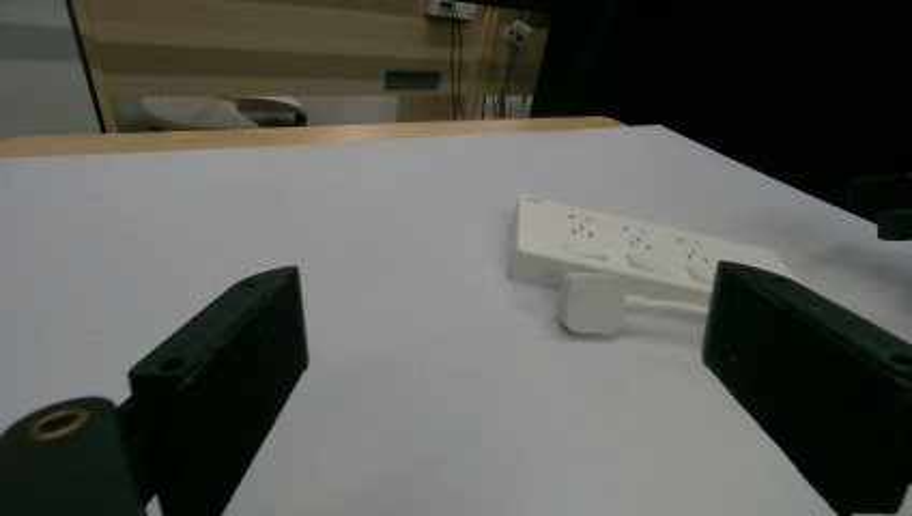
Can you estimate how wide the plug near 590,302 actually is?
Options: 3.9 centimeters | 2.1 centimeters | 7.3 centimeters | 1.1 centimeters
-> 3.9 centimeters
